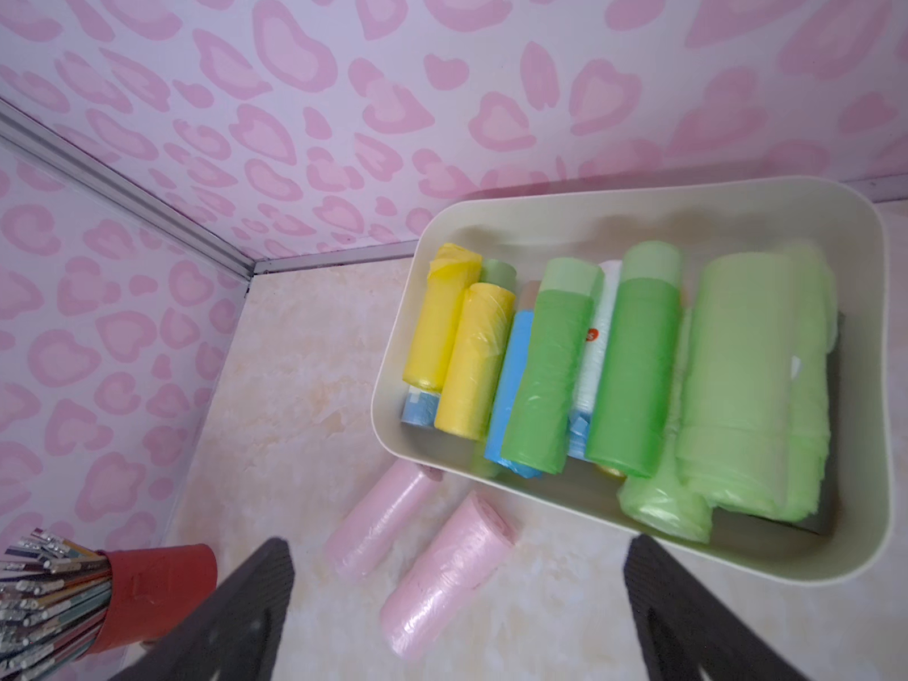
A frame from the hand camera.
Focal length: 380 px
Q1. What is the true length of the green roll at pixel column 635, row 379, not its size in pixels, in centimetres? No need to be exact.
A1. 15 centimetres

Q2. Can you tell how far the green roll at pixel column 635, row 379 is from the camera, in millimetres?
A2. 245 millimetres

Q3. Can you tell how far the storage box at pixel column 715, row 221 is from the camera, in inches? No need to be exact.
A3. 13 inches

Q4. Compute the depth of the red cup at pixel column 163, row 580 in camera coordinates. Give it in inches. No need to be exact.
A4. 17 inches

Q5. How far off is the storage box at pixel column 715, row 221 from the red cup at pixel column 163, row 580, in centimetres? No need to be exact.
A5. 66 centimetres

